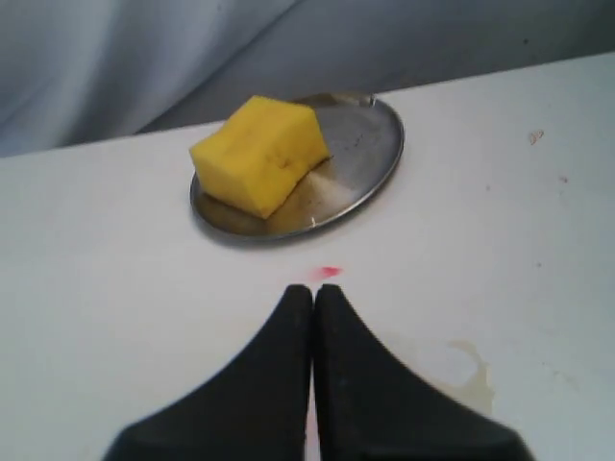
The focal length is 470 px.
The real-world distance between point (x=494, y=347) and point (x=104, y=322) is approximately 36.3 cm.
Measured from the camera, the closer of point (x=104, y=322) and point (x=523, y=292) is point (x=523, y=292).
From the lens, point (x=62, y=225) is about 62.9 cm away.
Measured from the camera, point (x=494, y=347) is 34.5 cm away.
